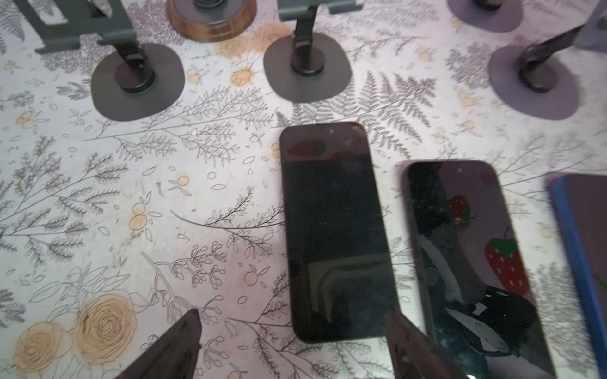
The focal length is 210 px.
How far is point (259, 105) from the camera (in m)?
0.19
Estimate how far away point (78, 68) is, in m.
0.20
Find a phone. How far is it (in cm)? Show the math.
Location: (344, 297)
Endpoints: (286, 236), (384, 227)
Size in the image = sqrt((384 - 286)^2 + (236 - 227)^2) = 98 px
Real size ≈ 7.0 cm
Depth = focal length * real size / size in the image = 210 * 7.0 / 98 = 15.0 cm
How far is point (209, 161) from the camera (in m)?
0.17
